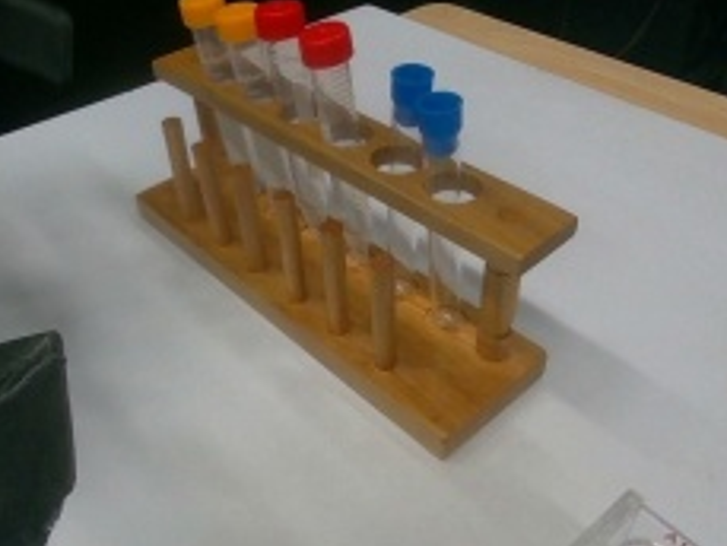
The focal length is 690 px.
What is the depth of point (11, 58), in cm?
27.1
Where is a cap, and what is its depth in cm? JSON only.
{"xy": [325, 39], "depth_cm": 26.3}
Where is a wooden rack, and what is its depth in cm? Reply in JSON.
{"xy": [442, 376], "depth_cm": 29.1}
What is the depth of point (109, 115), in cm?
51.0
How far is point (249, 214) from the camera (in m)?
0.32
